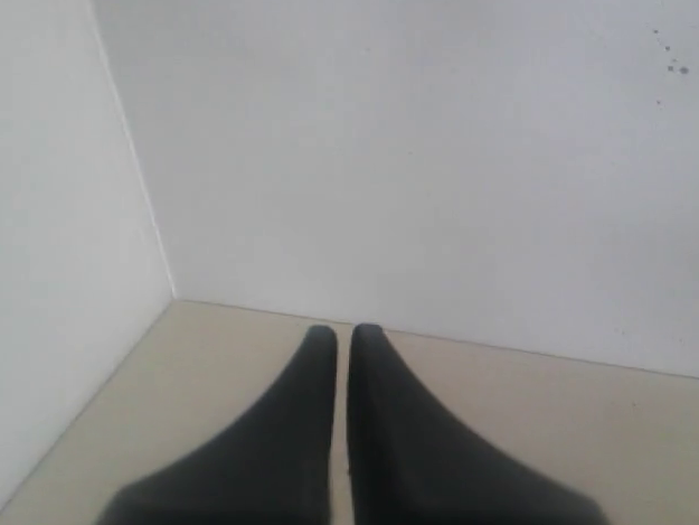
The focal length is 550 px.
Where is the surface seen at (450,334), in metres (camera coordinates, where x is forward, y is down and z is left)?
(0.648, 0.083, -0.118)

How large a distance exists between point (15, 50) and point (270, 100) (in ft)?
0.70

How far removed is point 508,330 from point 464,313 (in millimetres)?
51

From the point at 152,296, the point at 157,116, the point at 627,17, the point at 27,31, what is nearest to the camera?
the point at 627,17

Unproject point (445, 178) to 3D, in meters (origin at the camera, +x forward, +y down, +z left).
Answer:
(0.518, -0.079, -0.091)

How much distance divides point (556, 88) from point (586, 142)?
0.06 meters

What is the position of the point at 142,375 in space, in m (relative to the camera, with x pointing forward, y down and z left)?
(0.653, 0.131, 0.241)

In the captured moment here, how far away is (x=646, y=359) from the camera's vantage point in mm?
589

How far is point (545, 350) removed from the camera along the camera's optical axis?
62.2cm

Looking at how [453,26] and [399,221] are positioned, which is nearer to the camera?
[453,26]

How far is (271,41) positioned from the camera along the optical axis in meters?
0.48

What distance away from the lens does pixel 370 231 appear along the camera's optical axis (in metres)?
0.58

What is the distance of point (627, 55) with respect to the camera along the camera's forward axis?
406 millimetres

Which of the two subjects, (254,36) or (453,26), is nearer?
(453,26)

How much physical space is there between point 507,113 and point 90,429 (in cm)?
52.1

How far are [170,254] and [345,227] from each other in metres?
0.25

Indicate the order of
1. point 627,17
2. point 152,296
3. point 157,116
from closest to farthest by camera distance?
point 627,17
point 157,116
point 152,296

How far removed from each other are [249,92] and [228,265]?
0.789 ft

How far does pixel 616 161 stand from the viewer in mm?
462

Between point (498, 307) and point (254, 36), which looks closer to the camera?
point (254, 36)

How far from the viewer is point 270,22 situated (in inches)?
18.44

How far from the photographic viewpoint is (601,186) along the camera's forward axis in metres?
0.48

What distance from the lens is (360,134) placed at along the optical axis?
51.2cm
